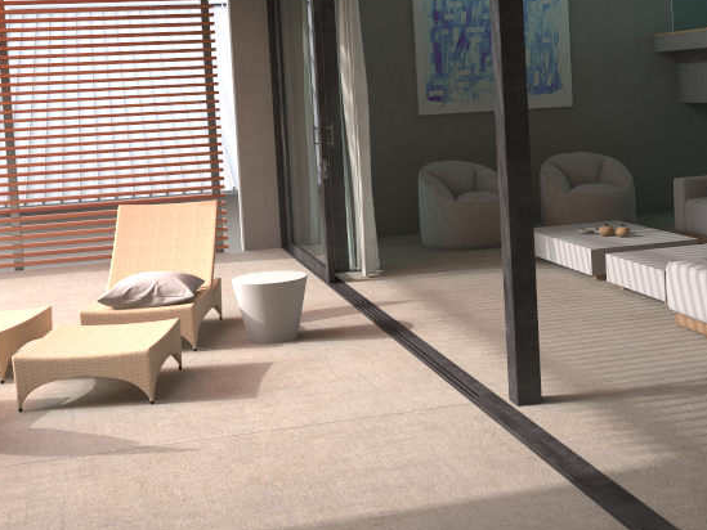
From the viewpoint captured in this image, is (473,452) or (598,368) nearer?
(473,452)

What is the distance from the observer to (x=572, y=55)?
11965mm

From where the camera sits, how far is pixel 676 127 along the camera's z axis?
1234 centimetres

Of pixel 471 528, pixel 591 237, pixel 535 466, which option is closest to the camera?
pixel 471 528

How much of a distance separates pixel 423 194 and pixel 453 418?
5.49m

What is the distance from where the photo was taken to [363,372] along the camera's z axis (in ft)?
20.8

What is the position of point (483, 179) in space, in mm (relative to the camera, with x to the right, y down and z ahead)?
(1260, -828, 10959)

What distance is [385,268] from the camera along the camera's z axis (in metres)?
9.75

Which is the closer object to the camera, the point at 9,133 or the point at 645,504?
the point at 645,504

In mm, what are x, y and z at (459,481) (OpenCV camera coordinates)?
(416, 843, 4533)

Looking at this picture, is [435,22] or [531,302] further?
[435,22]

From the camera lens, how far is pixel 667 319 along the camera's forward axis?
703 cm

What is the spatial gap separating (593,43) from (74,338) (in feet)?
24.5

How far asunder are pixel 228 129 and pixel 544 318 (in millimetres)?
9113

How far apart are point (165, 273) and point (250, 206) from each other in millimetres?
4149

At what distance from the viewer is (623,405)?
5.30 meters

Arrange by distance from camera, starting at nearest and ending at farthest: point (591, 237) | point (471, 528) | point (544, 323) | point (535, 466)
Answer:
point (471, 528) → point (535, 466) → point (544, 323) → point (591, 237)

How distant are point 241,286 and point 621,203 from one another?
480cm

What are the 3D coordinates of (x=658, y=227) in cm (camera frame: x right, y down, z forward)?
(305, -37, 1123)

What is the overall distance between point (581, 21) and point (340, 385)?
7.13 meters

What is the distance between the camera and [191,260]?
309 inches

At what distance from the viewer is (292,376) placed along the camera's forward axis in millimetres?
6369

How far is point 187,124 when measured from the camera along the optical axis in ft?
51.3
